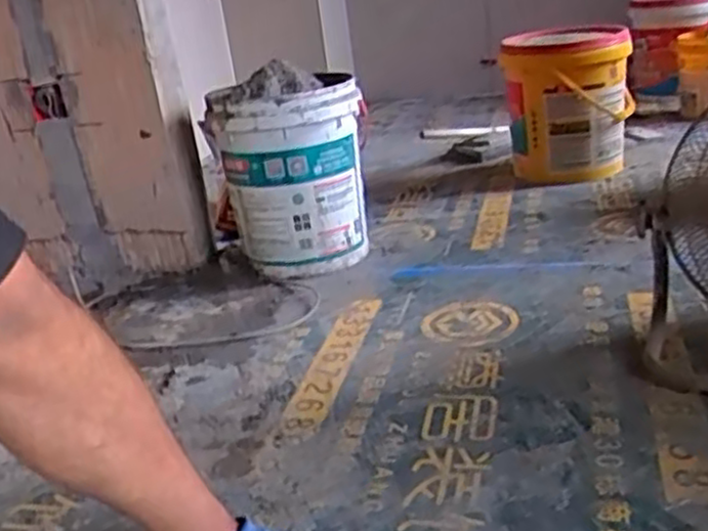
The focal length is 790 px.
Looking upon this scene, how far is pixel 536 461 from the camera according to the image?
0.928 meters

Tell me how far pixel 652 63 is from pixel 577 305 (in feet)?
4.026

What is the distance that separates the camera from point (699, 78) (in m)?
1.923

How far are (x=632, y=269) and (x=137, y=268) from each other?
1.034m

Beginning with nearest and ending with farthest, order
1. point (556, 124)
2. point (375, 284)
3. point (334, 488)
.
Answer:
point (334, 488)
point (375, 284)
point (556, 124)

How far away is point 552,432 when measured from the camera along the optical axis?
96.8 centimetres

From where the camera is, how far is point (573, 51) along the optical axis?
1733mm

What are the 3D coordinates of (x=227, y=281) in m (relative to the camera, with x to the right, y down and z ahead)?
(-0.258, 0.034, 1.623)

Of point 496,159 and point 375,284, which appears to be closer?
point 375,284

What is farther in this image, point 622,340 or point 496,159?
point 496,159

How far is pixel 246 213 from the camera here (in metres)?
1.550

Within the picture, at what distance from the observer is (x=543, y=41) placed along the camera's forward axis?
6.135ft

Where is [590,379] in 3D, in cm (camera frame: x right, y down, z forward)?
(32.9, 15.8, 109.0)

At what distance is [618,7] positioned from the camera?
2.441m

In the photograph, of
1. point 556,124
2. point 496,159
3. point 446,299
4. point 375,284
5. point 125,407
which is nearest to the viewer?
point 125,407

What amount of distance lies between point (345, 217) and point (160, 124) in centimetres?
41.0

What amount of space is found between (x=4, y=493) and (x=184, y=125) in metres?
0.870

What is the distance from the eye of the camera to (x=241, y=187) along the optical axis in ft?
5.028

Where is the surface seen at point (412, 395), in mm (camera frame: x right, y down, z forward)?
(82, 183, 1106)

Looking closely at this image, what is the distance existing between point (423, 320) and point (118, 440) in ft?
2.495

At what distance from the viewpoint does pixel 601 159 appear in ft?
5.873

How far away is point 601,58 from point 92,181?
1128 mm
